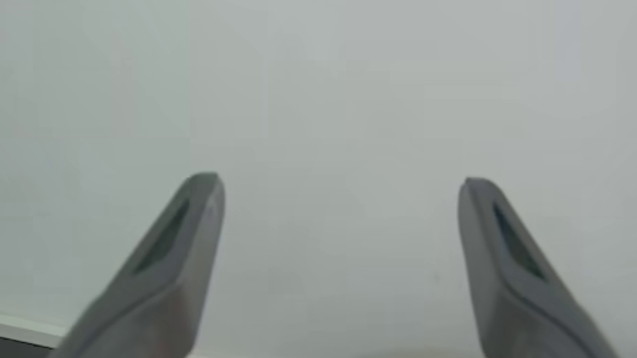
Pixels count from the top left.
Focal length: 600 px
Prompt: I want to know how far pixel <395, 103> is from the camera.
Response: 59.7 cm

Prompt: Assess if pixel <25, 258> is at a larger distance from the camera than pixel <500, 284>. (yes/no)
Response: yes

Prompt: I'd like the distance from the camera to pixel <261, 53>.
Response: 59.0 cm

